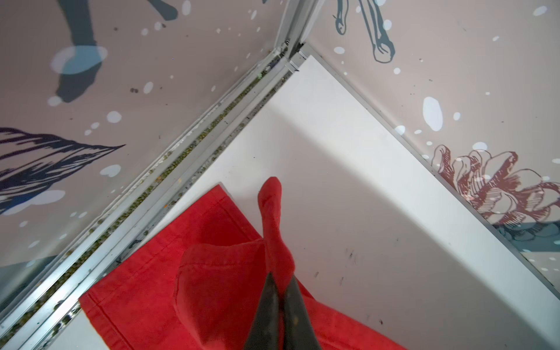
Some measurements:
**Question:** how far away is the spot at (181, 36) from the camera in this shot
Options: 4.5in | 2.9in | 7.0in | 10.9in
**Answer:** 7.0in

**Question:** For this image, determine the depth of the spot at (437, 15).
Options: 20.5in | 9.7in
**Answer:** 9.7in

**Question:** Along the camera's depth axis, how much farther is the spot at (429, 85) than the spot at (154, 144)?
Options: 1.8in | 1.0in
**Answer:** 1.8in

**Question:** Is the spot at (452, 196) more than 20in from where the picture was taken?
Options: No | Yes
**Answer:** No

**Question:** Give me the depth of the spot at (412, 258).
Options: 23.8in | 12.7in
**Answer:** 12.7in

